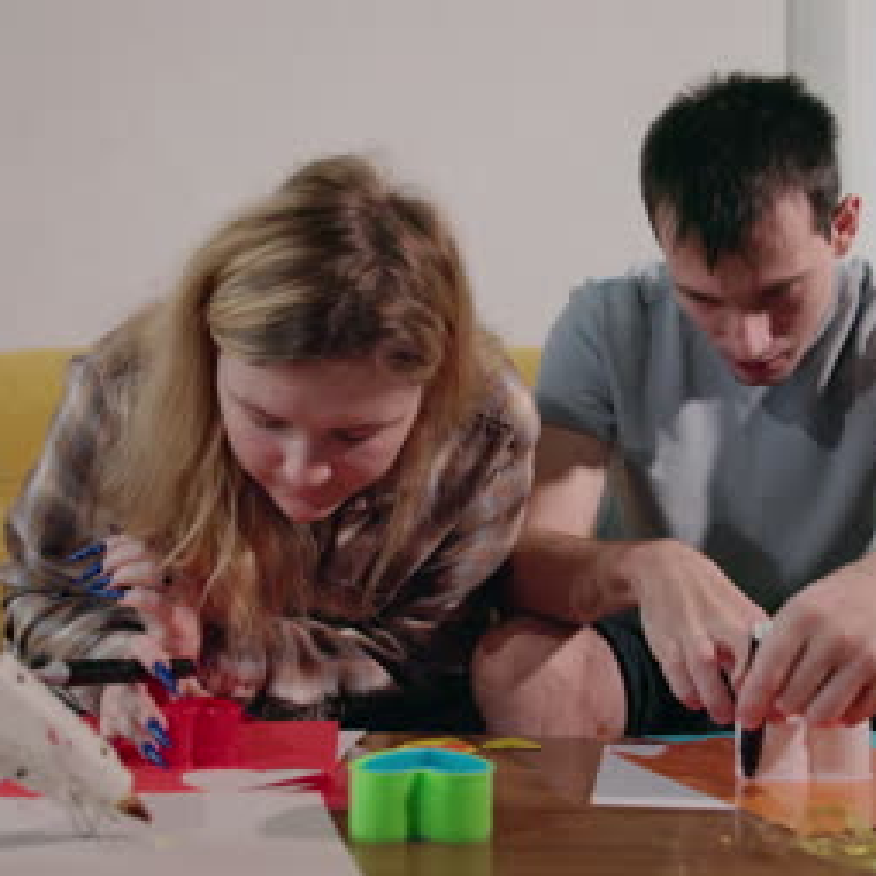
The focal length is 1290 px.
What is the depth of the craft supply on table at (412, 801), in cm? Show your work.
Endpoints: (347, 795), (493, 795)
Physical size ~ 8.6 cm
Size in the image = 493 - 347 = 146 px
Depth = focal length * physical size / size in the image = 1290 * 8.6 / 146 = 76.0 cm
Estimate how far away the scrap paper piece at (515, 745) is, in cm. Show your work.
Endpoints: (480, 745), (542, 745)
Physical size ~ 5.1 cm
Size in the image = 542 - 480 = 62 px
Depth = focal length * physical size / size in the image = 1290 * 5.1 / 62 = 106.1 cm
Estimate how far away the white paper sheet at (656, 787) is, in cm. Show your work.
Endpoints: (590, 793), (733, 799)
Physical size ~ 10.1 cm
Size in the image = sqrt((733 - 590)**2 + (799 - 793)**2) = 143 px
Depth = focal length * physical size / size in the image = 1290 * 10.1 / 143 = 91.1 cm
